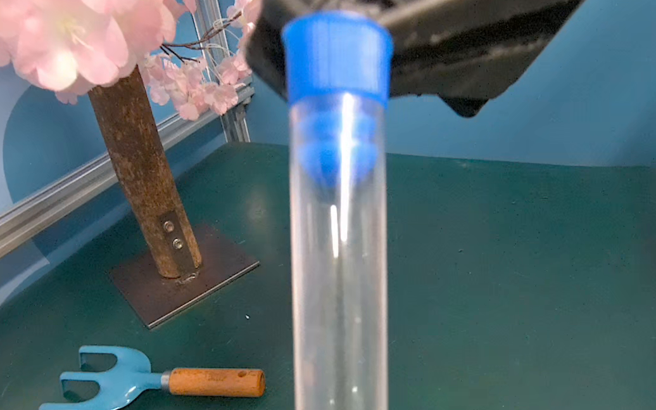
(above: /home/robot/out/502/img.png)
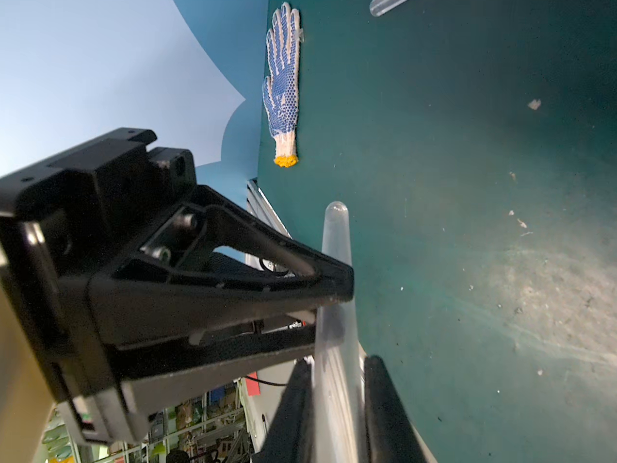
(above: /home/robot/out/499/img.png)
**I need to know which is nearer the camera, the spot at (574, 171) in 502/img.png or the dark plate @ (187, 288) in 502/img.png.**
the dark plate @ (187, 288) in 502/img.png

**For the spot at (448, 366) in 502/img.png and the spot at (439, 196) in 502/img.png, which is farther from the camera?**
the spot at (439, 196) in 502/img.png

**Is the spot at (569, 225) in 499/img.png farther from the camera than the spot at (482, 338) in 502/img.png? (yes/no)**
no

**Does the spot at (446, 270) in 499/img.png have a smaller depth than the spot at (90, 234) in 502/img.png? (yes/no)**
yes

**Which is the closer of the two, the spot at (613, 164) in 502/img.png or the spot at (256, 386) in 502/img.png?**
the spot at (256, 386) in 502/img.png

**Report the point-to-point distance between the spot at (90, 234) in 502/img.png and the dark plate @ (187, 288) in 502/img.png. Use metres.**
0.200 m

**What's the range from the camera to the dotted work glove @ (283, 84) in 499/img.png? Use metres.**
0.450 m

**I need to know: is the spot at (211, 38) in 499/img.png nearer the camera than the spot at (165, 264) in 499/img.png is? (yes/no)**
no

